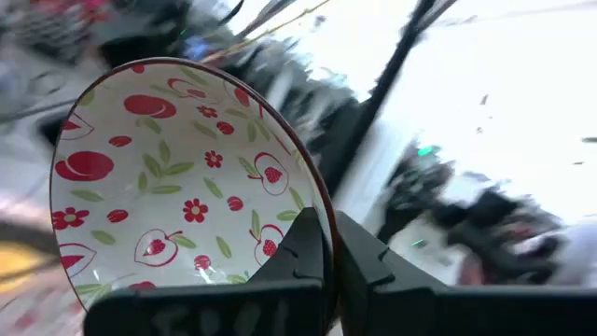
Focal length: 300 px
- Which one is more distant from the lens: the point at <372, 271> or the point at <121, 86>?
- the point at <121, 86>
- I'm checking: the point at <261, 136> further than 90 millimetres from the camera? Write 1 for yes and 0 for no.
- 1
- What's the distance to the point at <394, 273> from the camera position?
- 64 millimetres
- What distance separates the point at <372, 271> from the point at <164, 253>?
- 114 millimetres
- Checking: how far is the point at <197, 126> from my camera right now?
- 130 millimetres
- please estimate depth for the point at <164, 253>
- 143 millimetres
